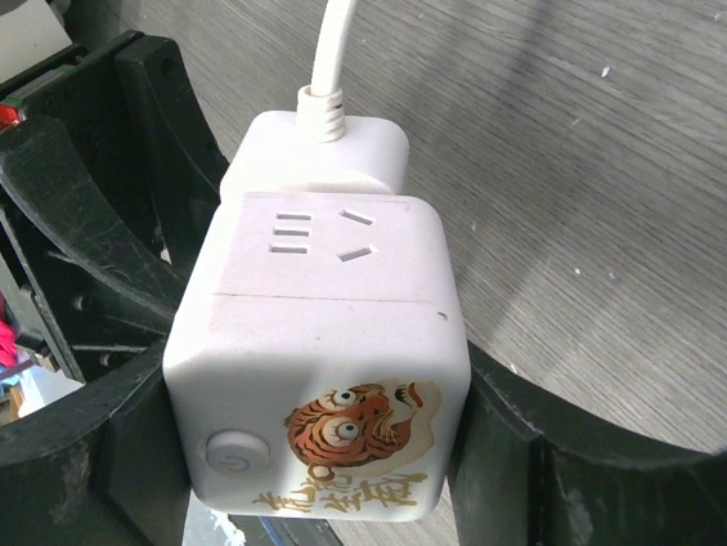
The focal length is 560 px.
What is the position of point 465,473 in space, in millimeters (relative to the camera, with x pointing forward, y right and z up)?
(112, 20, -40)

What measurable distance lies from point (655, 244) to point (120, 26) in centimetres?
41.2

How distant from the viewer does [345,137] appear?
150 millimetres

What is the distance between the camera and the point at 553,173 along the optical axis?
199 mm

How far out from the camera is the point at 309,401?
10.1 centimetres

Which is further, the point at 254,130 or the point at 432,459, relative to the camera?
the point at 254,130

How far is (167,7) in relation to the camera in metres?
0.365

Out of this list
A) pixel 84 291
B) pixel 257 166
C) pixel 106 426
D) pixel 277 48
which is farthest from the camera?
pixel 277 48

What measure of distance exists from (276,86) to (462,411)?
9.38 inches

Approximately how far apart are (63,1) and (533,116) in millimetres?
434

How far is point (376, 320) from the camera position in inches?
4.01

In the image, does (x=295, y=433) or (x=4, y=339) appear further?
(x=4, y=339)

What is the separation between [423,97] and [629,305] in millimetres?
114

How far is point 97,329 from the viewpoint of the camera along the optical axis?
18.4 centimetres

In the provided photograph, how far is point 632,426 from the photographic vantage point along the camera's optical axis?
0.196 meters

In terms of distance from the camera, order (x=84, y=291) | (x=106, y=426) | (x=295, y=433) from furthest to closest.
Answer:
1. (x=84, y=291)
2. (x=295, y=433)
3. (x=106, y=426)

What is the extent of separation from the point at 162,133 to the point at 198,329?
0.367 ft

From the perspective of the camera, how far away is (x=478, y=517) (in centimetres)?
10.2

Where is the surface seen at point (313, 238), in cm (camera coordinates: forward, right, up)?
(11.9, -1.1, 0.7)

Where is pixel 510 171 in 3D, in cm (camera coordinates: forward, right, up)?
(21.1, 5.5, 3.8)

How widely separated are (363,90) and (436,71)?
0.138 feet

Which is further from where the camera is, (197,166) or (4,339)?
(4,339)

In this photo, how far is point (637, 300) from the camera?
187 mm
